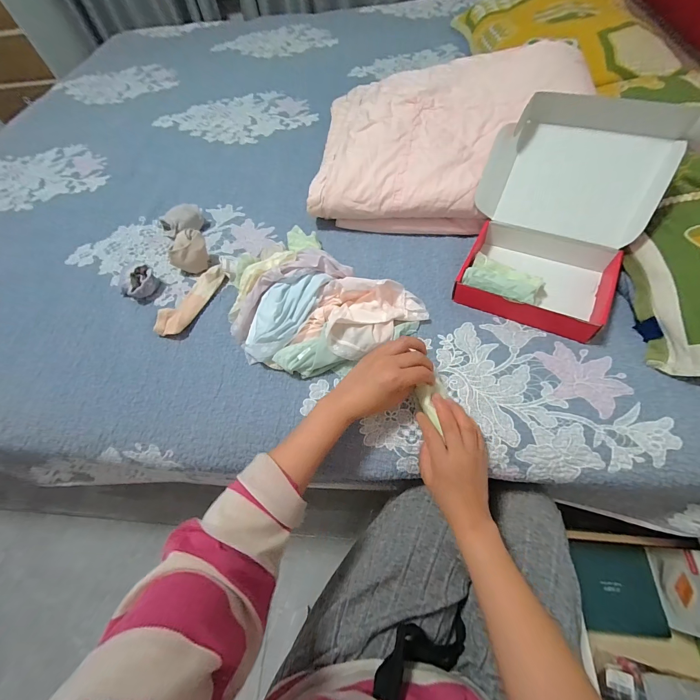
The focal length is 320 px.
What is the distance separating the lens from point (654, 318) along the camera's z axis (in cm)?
44.0

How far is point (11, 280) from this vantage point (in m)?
0.514

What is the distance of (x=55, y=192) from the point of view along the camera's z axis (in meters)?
0.620

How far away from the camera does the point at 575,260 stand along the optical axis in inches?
20.74

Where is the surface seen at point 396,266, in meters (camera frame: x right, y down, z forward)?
(0.084, -0.148, 0.573)

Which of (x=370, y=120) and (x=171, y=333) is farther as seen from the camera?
(x=370, y=120)

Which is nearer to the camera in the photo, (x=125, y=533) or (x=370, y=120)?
(x=370, y=120)

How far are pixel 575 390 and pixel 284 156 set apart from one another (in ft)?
2.423

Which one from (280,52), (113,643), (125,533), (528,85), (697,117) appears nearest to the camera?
(113,643)

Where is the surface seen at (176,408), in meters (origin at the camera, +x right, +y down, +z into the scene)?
(-0.252, 0.086, 0.466)

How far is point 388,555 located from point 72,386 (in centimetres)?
49.9

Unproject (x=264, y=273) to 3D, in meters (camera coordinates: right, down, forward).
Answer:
(-0.127, -0.114, 0.480)

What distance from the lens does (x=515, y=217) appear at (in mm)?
538

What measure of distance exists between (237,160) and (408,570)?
85.2cm

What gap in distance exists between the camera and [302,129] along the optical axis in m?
0.766

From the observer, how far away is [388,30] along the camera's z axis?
3.135 feet

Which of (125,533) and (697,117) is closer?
(697,117)

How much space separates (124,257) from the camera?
1.902ft

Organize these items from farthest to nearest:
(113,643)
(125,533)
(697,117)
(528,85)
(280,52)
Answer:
(280,52), (125,533), (528,85), (697,117), (113,643)

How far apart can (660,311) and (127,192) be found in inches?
36.77

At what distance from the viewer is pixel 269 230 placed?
2.087 feet

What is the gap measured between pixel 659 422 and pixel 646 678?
50.3 cm

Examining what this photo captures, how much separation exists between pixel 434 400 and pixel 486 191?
367mm
